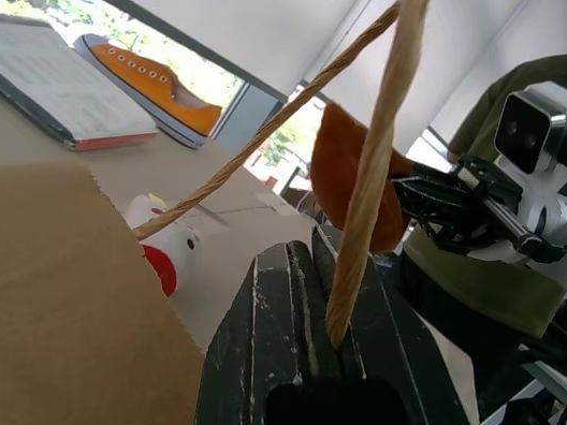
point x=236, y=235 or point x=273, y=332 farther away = point x=236, y=235
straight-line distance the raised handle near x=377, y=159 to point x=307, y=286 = 25 millimetres
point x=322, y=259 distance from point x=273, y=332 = 21 millimetres
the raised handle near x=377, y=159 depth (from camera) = 58 millimetres
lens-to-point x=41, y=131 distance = 431 millimetres
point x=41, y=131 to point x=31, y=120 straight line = 19 millimetres
